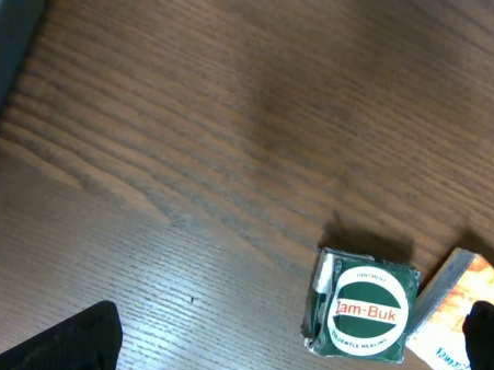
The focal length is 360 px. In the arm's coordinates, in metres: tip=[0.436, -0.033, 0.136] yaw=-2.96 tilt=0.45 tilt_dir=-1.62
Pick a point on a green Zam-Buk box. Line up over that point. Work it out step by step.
Green Zam-Buk box: pixel (360, 299)
Going straight down, the gripper lands at: (264, 243)
Offset right in the picture ≈ 0.057 m
Offset up in the picture ≈ -0.029 m
Picture right, in the arm's axes = (cos(yaw), sin(yaw)) = (cos(-2.96), sin(-2.96)) = (-0.984, -0.181)
Picture up, in the arm's axes = (-sin(yaw), cos(yaw)) = (0.181, -0.984)
Move = offset right × picture right + offset up × picture up = 0.057 × (-0.984, -0.181) + (-0.029) × (0.181, -0.984) = (-0.061, 0.018) m
Target = tip + move = (0.436, -0.033) + (-0.061, 0.018) = (0.375, -0.015) m
Distance to move = √((-0.061)² + 0.018²) = 0.064 m
Lined up before the move (within 0.02 m)? 0.064 ≥ 0.02, so no
